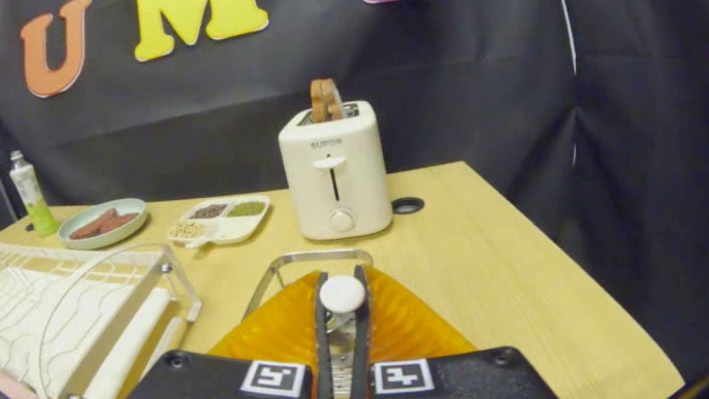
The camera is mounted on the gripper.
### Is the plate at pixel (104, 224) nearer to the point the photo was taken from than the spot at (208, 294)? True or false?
false

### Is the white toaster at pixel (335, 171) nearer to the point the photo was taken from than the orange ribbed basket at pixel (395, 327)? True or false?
false

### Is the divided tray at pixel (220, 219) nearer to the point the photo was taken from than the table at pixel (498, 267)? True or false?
false

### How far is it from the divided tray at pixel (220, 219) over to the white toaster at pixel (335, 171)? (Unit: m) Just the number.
0.250

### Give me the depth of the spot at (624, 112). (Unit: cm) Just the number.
52.3

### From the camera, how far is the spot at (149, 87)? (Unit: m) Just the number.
0.636

